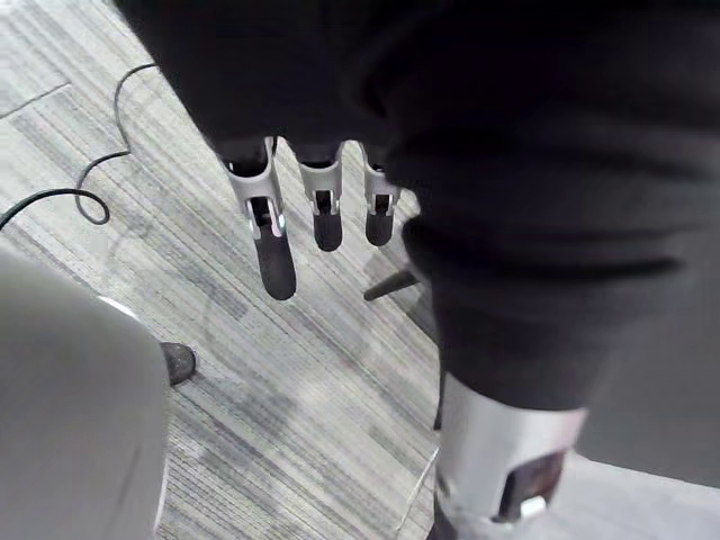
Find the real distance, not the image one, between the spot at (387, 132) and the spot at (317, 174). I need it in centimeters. roughly 8.3 centimeters
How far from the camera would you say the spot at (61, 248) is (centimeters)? 48.0 centimeters from the camera.
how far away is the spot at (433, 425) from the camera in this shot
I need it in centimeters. 69.6 centimeters from the camera.
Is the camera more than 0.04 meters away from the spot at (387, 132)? Yes.
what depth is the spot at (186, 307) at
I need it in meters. About 0.538 meters.
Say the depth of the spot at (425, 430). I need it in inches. 27.1 inches, roughly.
